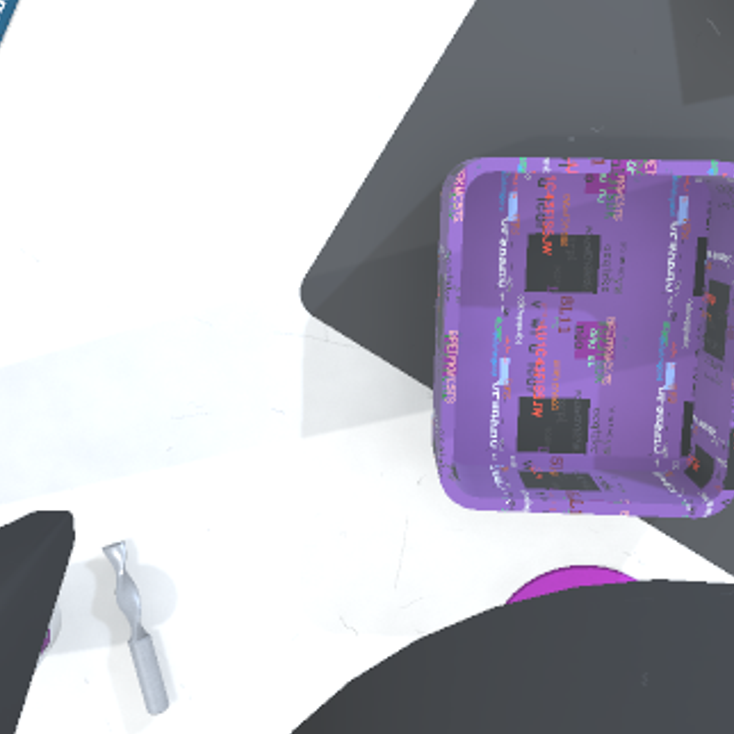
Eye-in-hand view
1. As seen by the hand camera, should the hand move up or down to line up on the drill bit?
Down
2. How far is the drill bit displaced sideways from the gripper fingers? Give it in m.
Left 0.10 meters
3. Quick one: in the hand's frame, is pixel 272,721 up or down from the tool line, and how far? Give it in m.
Down 0.27 meters
